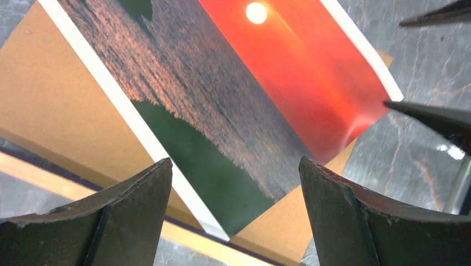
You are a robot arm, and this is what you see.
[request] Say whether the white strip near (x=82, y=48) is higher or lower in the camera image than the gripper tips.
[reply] The white strip near (x=82, y=48) is higher in the camera image.
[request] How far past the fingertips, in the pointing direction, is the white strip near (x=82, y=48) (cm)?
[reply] I'd say 16.8 cm.
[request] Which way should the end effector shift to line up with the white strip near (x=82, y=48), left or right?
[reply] Hmm, left.
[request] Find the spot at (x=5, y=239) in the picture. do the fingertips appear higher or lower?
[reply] The fingertips are higher in the picture.
